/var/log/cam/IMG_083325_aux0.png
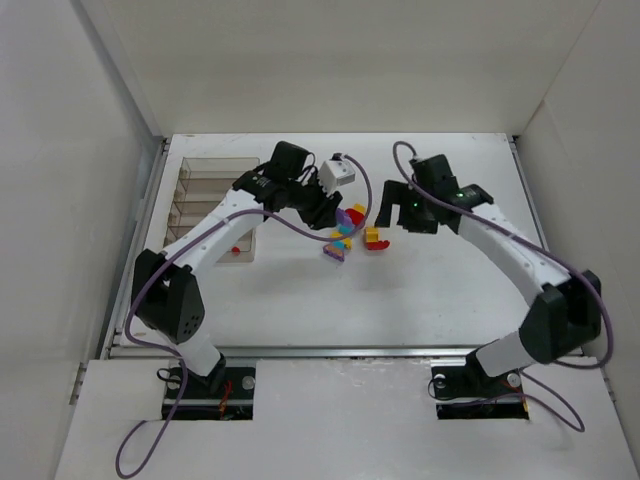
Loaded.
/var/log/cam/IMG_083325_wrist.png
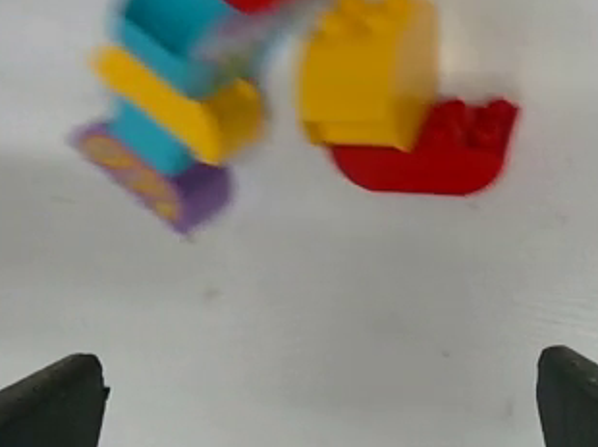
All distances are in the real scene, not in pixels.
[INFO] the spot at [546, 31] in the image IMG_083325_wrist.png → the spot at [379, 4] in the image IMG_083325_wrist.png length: 61 mm
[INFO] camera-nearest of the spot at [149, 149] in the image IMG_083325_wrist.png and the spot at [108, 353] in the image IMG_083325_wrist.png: The spot at [149, 149] in the image IMG_083325_wrist.png
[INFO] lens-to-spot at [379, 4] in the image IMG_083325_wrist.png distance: 250 mm
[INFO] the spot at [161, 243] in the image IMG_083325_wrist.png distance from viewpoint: 351 mm
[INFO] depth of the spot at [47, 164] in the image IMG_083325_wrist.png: 367 mm
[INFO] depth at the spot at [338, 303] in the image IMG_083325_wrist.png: 320 mm
